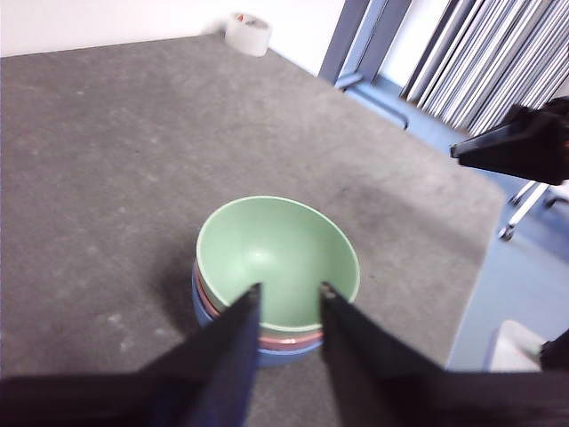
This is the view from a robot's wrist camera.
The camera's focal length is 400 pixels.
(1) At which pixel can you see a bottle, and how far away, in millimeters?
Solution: I can't spot any bottle.
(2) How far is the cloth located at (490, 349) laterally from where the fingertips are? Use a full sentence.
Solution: I can't find the cloth in this picture.
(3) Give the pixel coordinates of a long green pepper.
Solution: This photo doesn't show any long green pepper.
(4) By how much, and which way, is the green bowl located at (277, 258) off to the side of the gripper? Use a full sentence.
Solution: Centering the tool tip on the green bowl located at (277, 258) calls for a sideways translation of 15 mm left.
